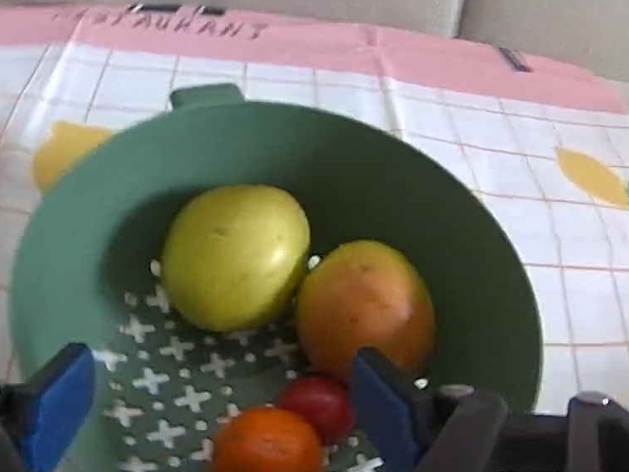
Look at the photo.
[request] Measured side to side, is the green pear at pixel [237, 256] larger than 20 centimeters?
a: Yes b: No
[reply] b
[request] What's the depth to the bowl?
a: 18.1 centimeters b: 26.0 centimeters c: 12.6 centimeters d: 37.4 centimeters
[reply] b
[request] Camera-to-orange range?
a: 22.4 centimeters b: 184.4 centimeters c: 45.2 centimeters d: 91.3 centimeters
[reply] a
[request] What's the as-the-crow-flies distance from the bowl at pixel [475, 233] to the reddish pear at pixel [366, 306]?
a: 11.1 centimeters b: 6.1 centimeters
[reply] b
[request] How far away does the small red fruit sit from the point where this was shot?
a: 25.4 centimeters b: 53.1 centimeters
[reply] a
